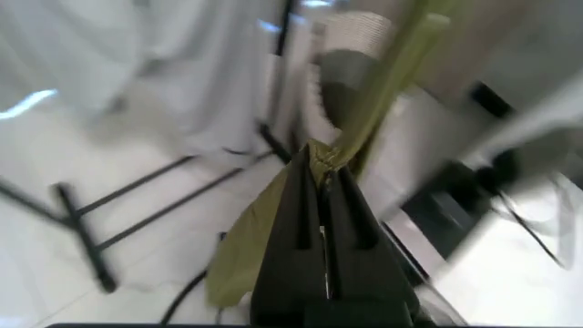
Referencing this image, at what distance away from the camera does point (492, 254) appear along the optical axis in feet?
3.48

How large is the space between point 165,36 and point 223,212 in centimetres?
66.8

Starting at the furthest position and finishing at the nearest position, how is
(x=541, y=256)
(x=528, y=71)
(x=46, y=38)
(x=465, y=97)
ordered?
(x=465, y=97)
(x=528, y=71)
(x=541, y=256)
(x=46, y=38)

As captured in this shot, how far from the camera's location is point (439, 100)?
1.50 meters

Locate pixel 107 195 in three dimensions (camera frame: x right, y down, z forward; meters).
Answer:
(-0.623, 0.103, 1.004)

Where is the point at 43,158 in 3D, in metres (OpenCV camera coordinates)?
(-0.860, -0.025, 1.023)

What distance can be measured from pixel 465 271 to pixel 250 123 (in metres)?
0.89

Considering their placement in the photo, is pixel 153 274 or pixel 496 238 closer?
pixel 153 274

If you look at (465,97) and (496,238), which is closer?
(496,238)

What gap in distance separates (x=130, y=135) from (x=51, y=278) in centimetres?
52.6

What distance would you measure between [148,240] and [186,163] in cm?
29.8

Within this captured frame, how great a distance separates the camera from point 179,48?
53.7 centimetres

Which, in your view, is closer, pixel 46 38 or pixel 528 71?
pixel 46 38

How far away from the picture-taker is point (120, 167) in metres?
1.06

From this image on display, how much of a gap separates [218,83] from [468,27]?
3.952 ft

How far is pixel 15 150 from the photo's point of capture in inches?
40.03

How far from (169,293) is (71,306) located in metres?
0.27

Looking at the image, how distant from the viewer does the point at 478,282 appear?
1.00 m

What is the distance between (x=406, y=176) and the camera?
4.111ft

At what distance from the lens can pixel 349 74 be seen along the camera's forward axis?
1.18 m

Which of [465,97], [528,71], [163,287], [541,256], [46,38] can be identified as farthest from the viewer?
[465,97]

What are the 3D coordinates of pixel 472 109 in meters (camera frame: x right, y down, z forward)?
(0.937, -0.284, 1.512)

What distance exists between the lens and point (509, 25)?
117.0 cm
